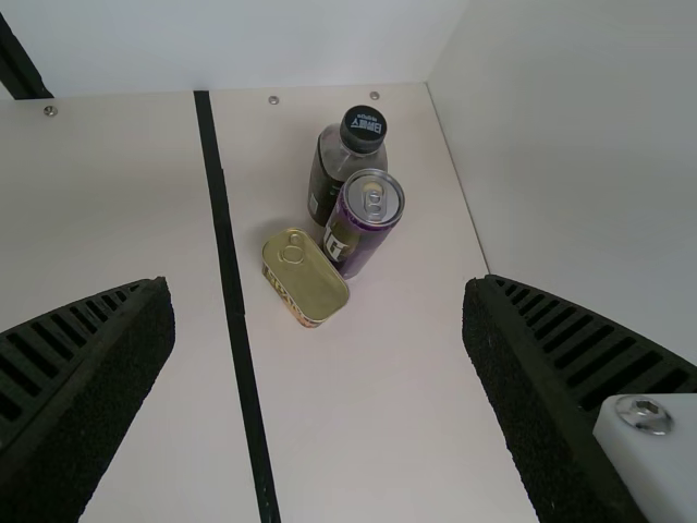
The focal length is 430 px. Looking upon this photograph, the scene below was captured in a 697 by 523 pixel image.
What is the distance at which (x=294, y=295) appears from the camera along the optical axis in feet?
1.40

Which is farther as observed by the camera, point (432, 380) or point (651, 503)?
point (432, 380)

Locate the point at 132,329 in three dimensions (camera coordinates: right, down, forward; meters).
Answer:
(-0.045, 0.014, 0.088)

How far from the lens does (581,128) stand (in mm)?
385

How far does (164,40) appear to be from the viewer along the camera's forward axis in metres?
0.46

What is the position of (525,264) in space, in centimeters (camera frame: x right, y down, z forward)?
(19.9, 0.4, 48.1)

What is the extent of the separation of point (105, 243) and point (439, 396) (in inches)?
15.61

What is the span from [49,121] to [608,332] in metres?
0.59

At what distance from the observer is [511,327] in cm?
8.6

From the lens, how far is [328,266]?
443 millimetres

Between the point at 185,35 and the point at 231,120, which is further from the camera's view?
the point at 231,120

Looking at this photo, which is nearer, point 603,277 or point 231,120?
point 603,277

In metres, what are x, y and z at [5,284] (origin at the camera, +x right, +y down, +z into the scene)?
(-0.338, 0.024, 0.417)

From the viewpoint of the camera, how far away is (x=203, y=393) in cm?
42.2

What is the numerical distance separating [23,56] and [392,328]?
483mm

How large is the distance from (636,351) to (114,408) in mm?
96

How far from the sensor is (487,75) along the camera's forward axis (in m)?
0.49

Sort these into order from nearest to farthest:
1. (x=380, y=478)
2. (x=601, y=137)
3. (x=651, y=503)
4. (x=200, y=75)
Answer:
(x=651, y=503)
(x=601, y=137)
(x=380, y=478)
(x=200, y=75)

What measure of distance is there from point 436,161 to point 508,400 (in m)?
0.53

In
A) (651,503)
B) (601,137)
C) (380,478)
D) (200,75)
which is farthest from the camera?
(200,75)

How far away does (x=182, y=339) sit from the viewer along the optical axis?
0.43m

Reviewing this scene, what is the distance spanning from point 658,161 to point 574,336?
1.063ft

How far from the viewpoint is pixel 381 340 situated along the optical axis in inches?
18.89
